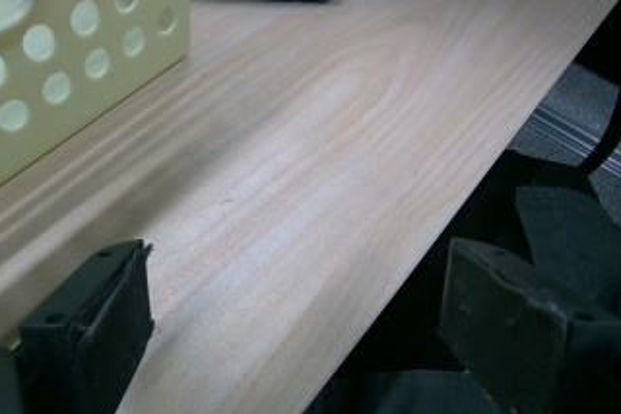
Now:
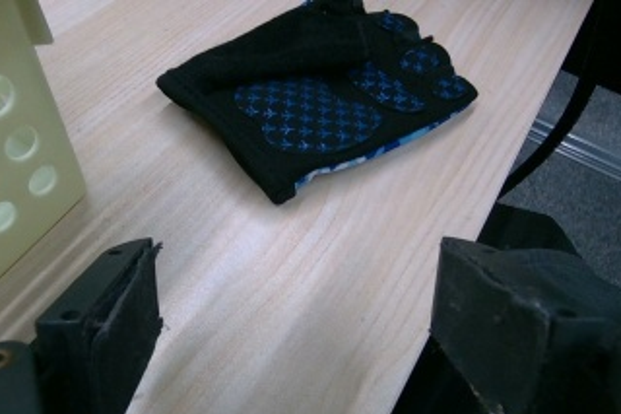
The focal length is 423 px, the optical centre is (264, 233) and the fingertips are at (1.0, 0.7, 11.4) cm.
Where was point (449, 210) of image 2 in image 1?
[499, 103]
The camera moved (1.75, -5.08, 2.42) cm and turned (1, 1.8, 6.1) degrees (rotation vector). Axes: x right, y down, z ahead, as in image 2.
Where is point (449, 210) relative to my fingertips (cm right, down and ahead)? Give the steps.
Match in image 1: (499, 103)
Lens distortion: small
Corrected for the turn = (499, 103) rotated by (-1, -1.8, -6.1) degrees = (466, 90)
Shift in y = 90 - 210 = -120 px
Pixels from centre = 90 - 233 = -143 px
Depth = (focal length * move down - pixels from centre * move ahead) / shift = (423 * (-5.08) - (-143) * 2.42) / (-120) = (-2148.84 - (-346.06)) / (-120) = -1802.78 / (-120) = 15.0 cm
Right of the camera = (x - centre x) * depth / focal length = (449 - 264) * 15.0 / 423 = 6.6 cm
Down from the camera = (y - centre y) * depth / focal length = (210 - 233) * 15.0 / 423 = -0.8 cm
From the fingertips = (right, down, depth) - fingertips = (6.6, -0.8, 15.0) - (1.0, 0.7, 11.4) = (5.6, -1.5, 3.6) cm
If I closed now, would that point be between the fingertips? no
